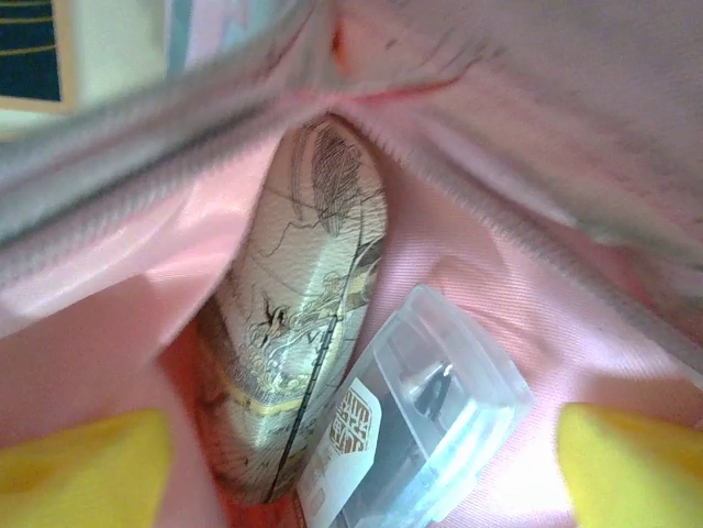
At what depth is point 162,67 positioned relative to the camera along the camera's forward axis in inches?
18.69

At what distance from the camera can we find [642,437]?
0.072 meters

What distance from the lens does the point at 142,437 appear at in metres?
0.083

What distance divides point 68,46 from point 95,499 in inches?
19.88

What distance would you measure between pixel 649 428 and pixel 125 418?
0.097 meters

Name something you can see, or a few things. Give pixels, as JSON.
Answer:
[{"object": "glasses case", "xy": [308, 307]}]

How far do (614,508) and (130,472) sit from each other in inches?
3.41

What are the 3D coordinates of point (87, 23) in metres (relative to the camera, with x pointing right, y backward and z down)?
(-0.265, -0.432, -0.246)

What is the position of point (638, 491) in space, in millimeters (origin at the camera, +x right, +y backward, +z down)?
(45, -67, 35)

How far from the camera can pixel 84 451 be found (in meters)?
0.071

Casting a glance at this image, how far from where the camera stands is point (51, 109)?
0.437 metres

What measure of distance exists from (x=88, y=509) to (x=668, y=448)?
0.305ft

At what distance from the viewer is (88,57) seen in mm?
441

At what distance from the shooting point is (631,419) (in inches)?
3.11

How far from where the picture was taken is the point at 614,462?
73 mm
